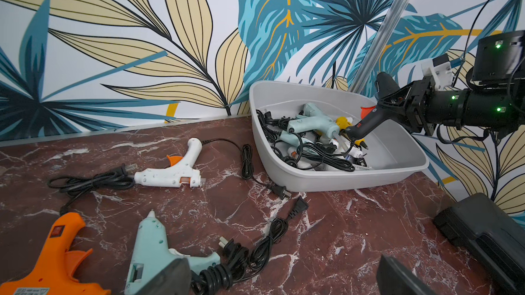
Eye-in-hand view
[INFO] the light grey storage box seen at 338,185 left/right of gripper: right
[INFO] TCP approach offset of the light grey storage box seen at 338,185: 0.301 meters
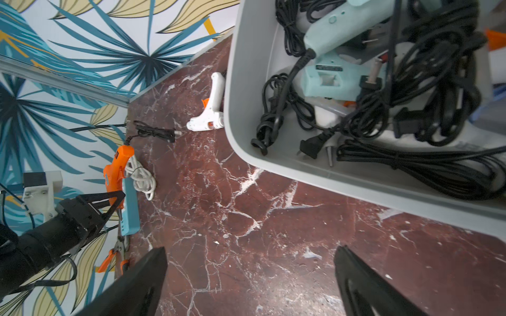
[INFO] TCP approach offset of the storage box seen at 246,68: 0.228 meters
